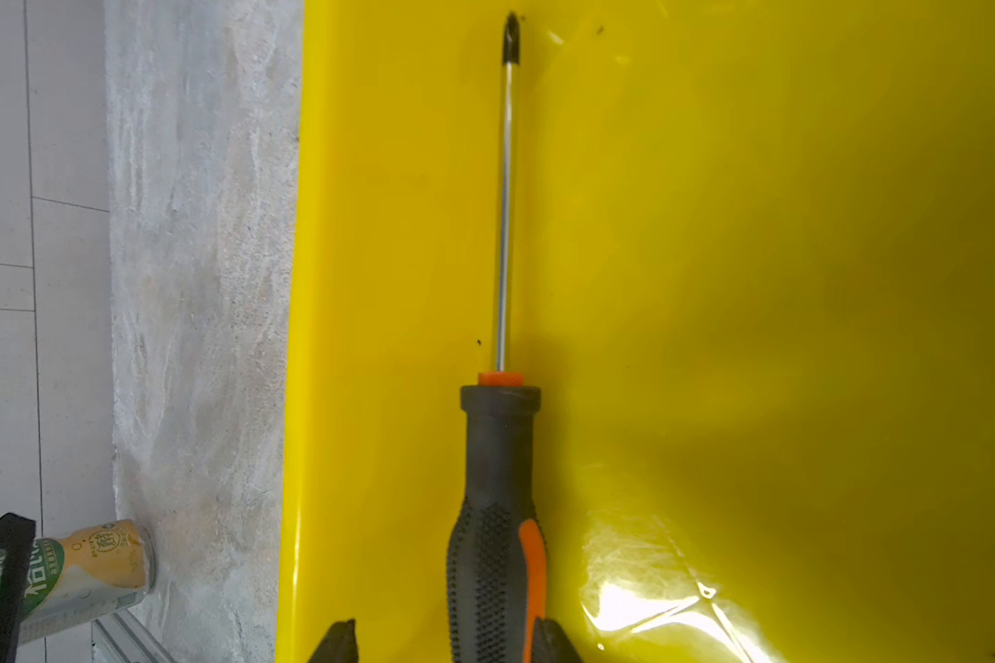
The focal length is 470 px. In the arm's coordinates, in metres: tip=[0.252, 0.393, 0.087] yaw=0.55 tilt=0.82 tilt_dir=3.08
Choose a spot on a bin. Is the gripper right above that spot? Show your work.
Bin: pixel (812, 256)
Going straight down, the gripper lands at: (554, 562)
Error right in the image ≈ 0.052 m
Error up in the image ≈ 0.073 m
Image right, in the arm's axes = (cos(yaw), sin(yaw)) = (cos(0.55), sin(0.55)) = (0.853, 0.523)
Image up, in the arm's axes = (-sin(yaw), cos(yaw)) = (-0.523, 0.853)
Move = error right * image right + error up * image up = 0.052 * (0.853, 0.523) + 0.073 * (-0.523, 0.853) = (0.006, 0.089) m
New position = tip + move = (0.252, 0.393) + (0.006, 0.089) = (0.258, 0.482) m
Length of the move = sqrt(0.006^2 + 0.089^2) = 0.089 m
Lined up (within 0.02 m)? 0.089 >= 0.02, so no
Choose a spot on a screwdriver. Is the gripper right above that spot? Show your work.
Screwdriver: pixel (498, 508)
Going straight down, the gripper lands at: (554, 562)
Error right in the image ≈ -0.012 m
Error up in the image ≈ 0.013 m
Image right, in the arm's axes = (cos(yaw), sin(yaw)) = (cos(0.55), sin(0.55)) = (0.853, 0.523)
Image up, in the arm's axes = (-sin(yaw), cos(yaw)) = (-0.523, 0.853)
Move = error right * image right + error up * image up = -0.012 * (0.853, 0.523) + 0.013 * (-0.523, 0.853) = (-0.017, 0.005) m
New position = tip + move = (0.252, 0.393) + (-0.017, 0.005) = (0.235, 0.398) m
Length of the move = sqrt((-0.017)^2 + 0.005^2) = 0.018 m
Lined up (within 0.02 m)? 0.018 < 0.02, so yes
